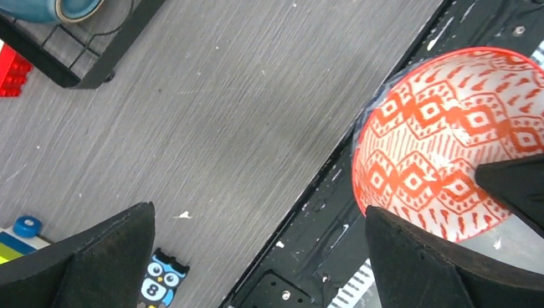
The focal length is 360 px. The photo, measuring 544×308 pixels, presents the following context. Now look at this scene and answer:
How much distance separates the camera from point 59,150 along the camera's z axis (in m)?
0.417

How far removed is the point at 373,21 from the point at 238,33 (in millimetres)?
146

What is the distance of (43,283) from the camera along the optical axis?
0.235 feet

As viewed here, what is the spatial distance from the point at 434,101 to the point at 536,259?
13.03 inches

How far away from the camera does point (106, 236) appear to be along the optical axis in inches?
3.98

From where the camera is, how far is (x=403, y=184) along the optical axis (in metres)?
0.245

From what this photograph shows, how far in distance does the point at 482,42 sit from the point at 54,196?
0.520 meters

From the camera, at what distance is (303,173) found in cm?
42.2

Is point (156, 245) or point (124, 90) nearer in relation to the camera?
point (124, 90)

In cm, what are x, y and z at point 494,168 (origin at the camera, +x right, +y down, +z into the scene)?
(13.4, 0.9, 21.9)

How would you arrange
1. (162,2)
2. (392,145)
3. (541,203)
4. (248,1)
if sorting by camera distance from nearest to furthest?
(541,203) < (392,145) < (162,2) < (248,1)

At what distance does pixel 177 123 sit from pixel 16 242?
0.743ft

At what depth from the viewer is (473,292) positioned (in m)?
0.072

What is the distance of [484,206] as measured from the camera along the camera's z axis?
0.225 metres

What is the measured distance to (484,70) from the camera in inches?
7.88

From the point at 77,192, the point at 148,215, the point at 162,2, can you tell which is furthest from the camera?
the point at 77,192

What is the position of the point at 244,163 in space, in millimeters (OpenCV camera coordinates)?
(-32, 11, 421)

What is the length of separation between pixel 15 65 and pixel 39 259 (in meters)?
0.380

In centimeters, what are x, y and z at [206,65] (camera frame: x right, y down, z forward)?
(-7.3, -9.8, 40.2)

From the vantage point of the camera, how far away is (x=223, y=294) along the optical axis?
448mm

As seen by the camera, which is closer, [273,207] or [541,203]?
[541,203]

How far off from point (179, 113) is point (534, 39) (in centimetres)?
39.6

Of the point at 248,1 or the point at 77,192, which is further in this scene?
the point at 77,192
